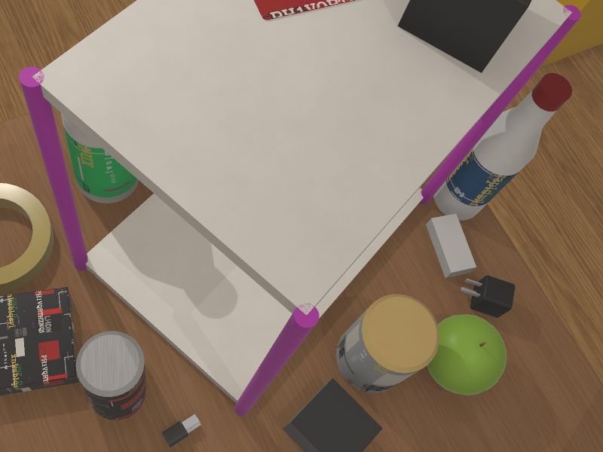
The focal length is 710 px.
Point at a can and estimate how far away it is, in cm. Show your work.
Location: (112, 374)
Opposite edges: (84, 390), (144, 360)
Apparent size = √((144 − 84)² + (390 − 360)²) = 67 px
Actual size ≈ 5.1 cm
Distance = focal length × actual size ÷ apparent size = 710 × 5.1 ÷ 67 = 54.0 cm
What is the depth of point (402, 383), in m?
0.744
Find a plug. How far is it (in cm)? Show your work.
Location: (180, 430)
Opposite edges: (166, 440), (198, 419)
Apparent size = √((198 − 166)² + (440 − 419)²) = 38 px
Actual size ≈ 3.5 cm
Distance = focal length × actual size ÷ apparent size = 710 × 3.5 ÷ 38 = 65.4 cm
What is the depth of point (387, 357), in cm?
63.6
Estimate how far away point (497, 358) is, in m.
0.698
